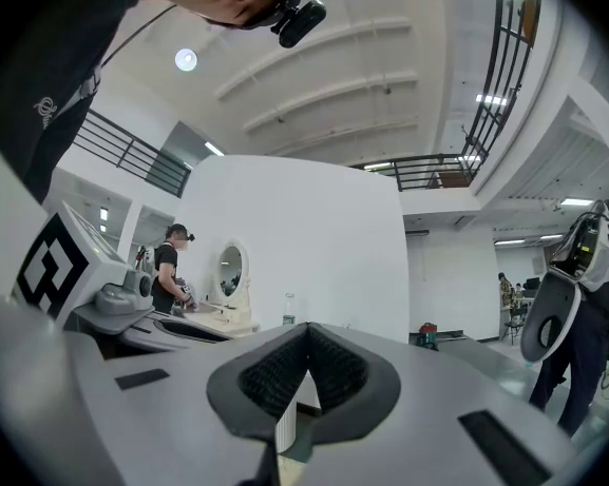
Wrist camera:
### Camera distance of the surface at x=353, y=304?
Somewhere near 105.1 cm.

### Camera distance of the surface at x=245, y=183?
Somewhere near 201.1 cm.

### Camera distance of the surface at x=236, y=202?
Somewhere near 196.3 cm.

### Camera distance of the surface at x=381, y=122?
Somewhere near 401.6 cm.

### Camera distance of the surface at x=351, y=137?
Somewhere near 466.7 cm.

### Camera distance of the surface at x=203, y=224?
Somewhere near 221.4 cm.

